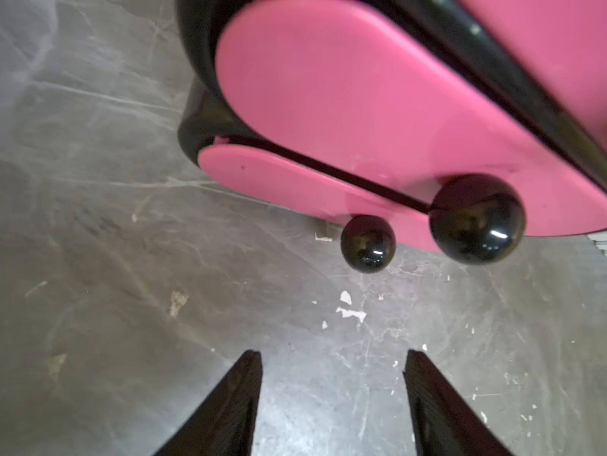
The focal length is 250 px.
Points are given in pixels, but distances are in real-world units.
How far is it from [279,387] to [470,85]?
152 mm

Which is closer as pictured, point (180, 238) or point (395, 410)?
point (180, 238)

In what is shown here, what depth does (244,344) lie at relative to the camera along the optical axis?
0.454ft

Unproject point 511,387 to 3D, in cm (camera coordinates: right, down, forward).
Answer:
(20.3, 14.5, 23.0)

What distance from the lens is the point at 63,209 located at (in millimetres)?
117

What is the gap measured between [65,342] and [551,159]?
180mm

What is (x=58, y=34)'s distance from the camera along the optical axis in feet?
0.405

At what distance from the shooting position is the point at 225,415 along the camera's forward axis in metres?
0.074

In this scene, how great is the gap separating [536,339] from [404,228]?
0.889ft

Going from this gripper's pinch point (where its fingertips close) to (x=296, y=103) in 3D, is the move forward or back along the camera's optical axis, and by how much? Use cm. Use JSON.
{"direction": "back", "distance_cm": 3.3}

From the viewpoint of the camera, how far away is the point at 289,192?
0.392ft

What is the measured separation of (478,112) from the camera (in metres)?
0.053

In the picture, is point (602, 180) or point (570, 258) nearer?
point (602, 180)

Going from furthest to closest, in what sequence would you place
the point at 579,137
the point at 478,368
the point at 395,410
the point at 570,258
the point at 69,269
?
the point at 570,258 → the point at 478,368 → the point at 395,410 → the point at 69,269 → the point at 579,137

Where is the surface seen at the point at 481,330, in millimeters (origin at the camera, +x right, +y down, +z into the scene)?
(167, 89, 222)

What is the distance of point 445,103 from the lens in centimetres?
5.3

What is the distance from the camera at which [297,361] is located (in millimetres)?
149

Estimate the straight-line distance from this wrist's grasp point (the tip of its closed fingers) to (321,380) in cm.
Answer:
6.8

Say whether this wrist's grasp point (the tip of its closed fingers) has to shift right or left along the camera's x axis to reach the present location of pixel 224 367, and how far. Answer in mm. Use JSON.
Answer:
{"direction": "left", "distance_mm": 49}

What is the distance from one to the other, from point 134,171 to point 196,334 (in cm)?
7.9

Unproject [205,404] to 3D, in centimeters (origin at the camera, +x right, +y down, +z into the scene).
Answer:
(-2.6, 4.5, 7.4)

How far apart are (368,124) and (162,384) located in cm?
13.4

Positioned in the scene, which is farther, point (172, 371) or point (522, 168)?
point (172, 371)

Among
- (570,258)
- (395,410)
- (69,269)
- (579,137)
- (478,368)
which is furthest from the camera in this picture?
(570,258)

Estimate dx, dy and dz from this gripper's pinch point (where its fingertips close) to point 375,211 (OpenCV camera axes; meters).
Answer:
(0.025, -0.056, 0.024)

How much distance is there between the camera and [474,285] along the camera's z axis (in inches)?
8.90

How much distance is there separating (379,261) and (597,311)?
1.589ft
